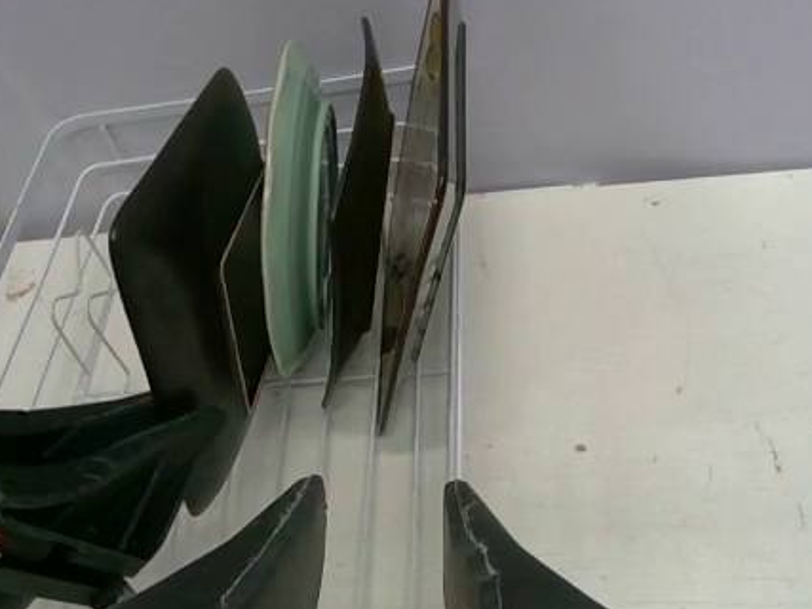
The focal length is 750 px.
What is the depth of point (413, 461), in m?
0.472
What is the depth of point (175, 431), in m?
0.333
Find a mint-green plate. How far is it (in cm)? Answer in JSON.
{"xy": [301, 147], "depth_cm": 38.1}
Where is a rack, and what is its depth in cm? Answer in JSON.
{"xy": [46, 339], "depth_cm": 57.8}
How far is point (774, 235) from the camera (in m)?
0.510
